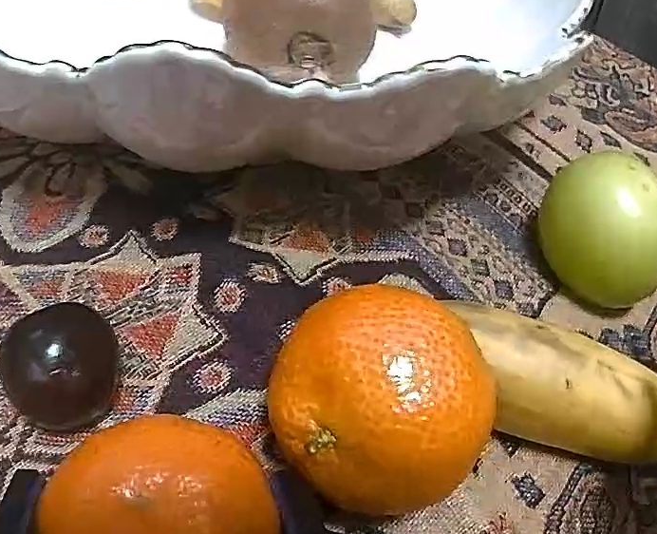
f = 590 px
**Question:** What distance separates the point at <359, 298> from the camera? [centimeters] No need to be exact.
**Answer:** 11

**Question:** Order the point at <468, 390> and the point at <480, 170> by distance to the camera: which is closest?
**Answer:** point at <468, 390>

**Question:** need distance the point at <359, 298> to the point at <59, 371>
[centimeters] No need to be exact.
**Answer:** 6

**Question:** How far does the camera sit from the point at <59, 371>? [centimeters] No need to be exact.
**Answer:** 11

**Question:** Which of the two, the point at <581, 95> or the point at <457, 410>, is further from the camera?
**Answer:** point at <581, 95>

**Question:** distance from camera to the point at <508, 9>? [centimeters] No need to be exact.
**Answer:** 24

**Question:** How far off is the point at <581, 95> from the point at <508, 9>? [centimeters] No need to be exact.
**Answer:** 6

